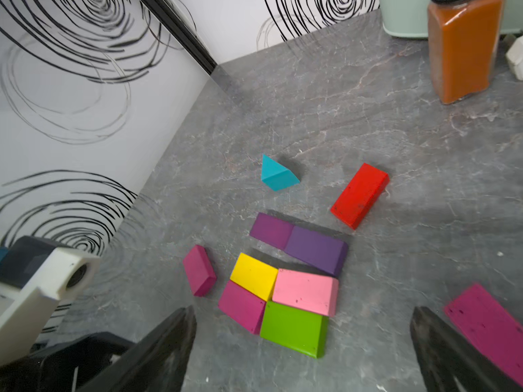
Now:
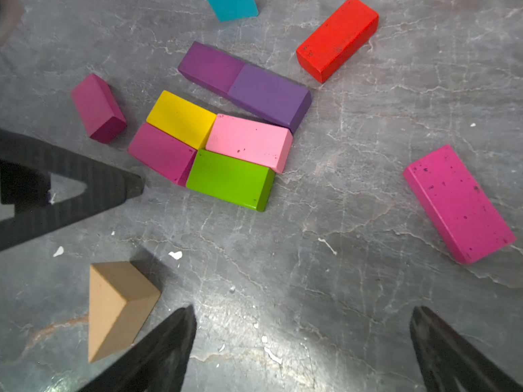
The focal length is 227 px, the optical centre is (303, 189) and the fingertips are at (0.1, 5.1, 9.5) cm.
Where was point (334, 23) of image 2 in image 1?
[354, 185]
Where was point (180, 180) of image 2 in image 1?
[255, 330]
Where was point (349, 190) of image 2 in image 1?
[396, 331]
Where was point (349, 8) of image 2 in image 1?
[364, 173]
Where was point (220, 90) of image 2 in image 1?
[278, 247]
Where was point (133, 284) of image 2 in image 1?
out of view
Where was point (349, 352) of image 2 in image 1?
out of view
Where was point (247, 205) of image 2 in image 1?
[308, 353]
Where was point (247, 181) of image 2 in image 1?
[305, 329]
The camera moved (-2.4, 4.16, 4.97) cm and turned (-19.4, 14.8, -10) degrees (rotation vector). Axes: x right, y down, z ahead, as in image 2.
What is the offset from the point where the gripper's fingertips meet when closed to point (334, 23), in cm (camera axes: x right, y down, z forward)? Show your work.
In image 1: (354, 185)
Lens distortion: small, but non-square pixels can throw off triangulation
Depth ≈ 17.4 cm
Right of the camera ≈ 2.4 cm
Down from the camera ≈ -11.9 cm
From the fingertips = (right, down, depth) - fingertips = (2.4, -11.9, 17.4) - (0.1, 5.1, 9.5) = (2.3, -17.0, 7.9) cm
Between the fingers? no
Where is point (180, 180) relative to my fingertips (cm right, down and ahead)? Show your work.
In image 1: (255, 330)
Lens distortion: small, but non-square pixels can throw off triangulation
Depth ≈ 17.3 cm
Right of the camera = (x - centre x) * depth / focal length = (180 - 303) * 17.3 / 227 = -9.4 cm
Down from the camera = (y - centre y) * depth / focal length = (180 - 189) * 17.3 / 227 = -0.7 cm
From the fingertips = (right, down, depth) - fingertips = (-9.4, -0.7, 17.3) - (0.1, 5.1, 9.5) = (-9.5, -5.8, 7.8) cm
Between the fingers? no
